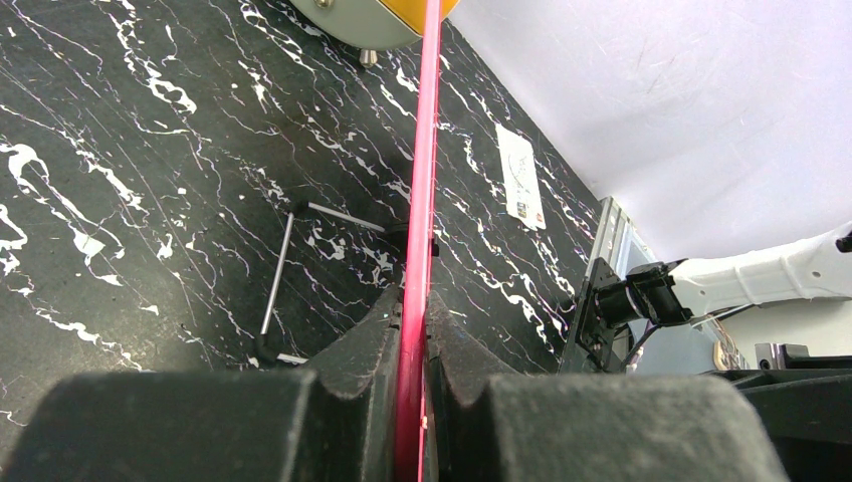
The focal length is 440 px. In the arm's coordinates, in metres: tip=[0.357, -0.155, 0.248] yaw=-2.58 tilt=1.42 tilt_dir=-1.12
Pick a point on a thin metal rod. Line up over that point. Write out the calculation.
Thin metal rod: pixel (288, 231)
Going straight down, the gripper lands at: (214, 394)
Gap right in the image ≈ 0.032 m
Gap up in the image ≈ 0.149 m
Image right, in the arm's axes = (cos(yaw), sin(yaw)) = (cos(-2.58), sin(-2.58)) = (-0.846, -0.533)
Image up, in the arm's axes = (-sin(yaw), cos(yaw)) = (0.533, -0.846)
Move = gap right * image right + gap up * image up = 0.032 * (-0.846, -0.533) + 0.149 * (0.533, -0.846) = (0.052, -0.143) m
Target = tip + move = (0.357, -0.155) + (0.052, -0.143) = (0.409, -0.298) m
Distance to move = sqrt(0.052^2 + (-0.143)^2) = 0.152 m
Lined up already (within 0.02 m)? 0.152 >= 0.02, so no
